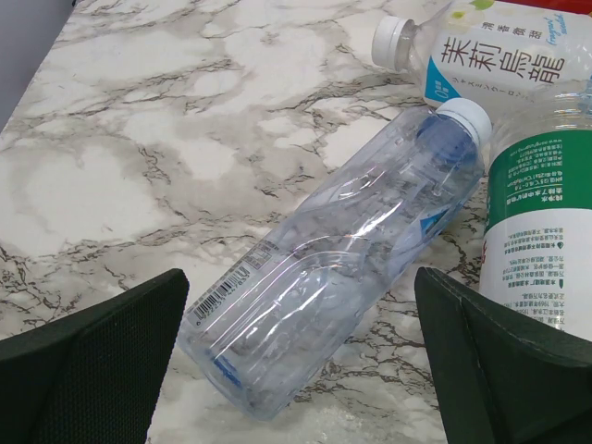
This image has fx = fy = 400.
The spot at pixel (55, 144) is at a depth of 0.29 m.
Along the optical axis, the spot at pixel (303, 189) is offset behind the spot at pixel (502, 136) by 0.06 m.
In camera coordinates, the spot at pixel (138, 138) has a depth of 0.28 m.
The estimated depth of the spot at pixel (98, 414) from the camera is 0.09 m.
